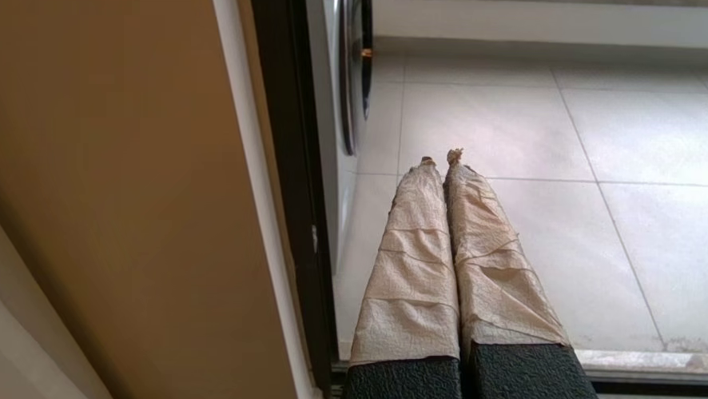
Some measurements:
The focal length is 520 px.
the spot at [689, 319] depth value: 1.124 m.
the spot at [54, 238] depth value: 0.634 m.
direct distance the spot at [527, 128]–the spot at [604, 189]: 0.359 m.
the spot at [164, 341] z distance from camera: 0.750 m.
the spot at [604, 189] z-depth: 1.471 m.
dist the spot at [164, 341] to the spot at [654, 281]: 1.109 m.
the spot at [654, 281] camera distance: 1.213 m.
